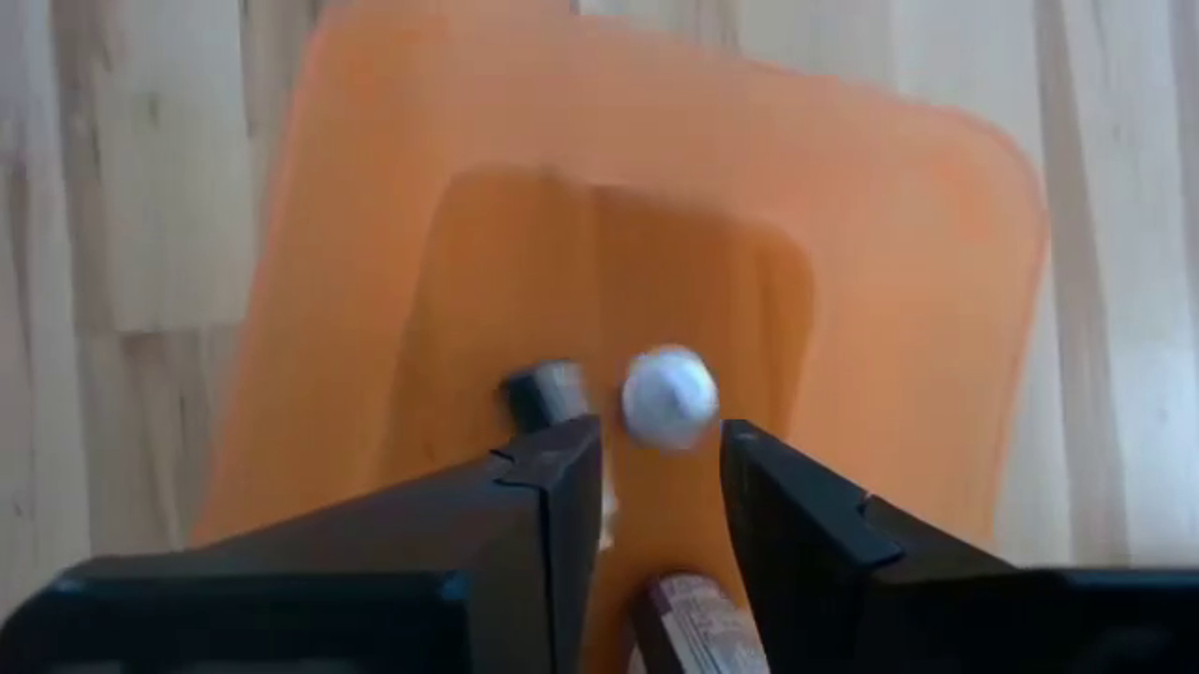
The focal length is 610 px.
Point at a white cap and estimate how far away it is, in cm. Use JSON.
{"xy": [667, 395], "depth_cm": 15.7}
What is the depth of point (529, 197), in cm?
16.4
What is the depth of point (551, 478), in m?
0.079
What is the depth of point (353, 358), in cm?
15.9
